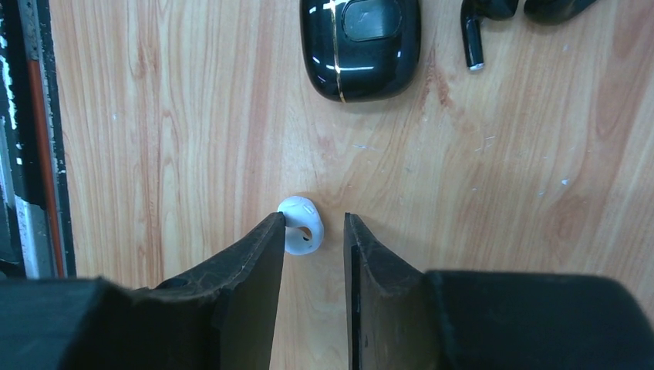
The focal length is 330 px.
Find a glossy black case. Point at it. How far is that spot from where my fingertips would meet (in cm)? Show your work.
Where the fingertips would meet: pixel (310, 223), depth ≈ 14.9 cm
Glossy black case: pixel (359, 32), depth ≈ 11.5 cm
Forward = object depth − fingertip depth = 11.5 − 14.9 = -3.4 cm
Right of the fingertips ≈ 1.8 cm
Down from the fingertips ≈ -7.0 cm
Total distance = √(forward² + right² + down²) = √((-3.4)² + 1.8² + (-7.0)²) = 8.0 cm
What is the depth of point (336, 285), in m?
0.166
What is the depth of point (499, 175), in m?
0.134
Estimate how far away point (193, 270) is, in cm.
8.5
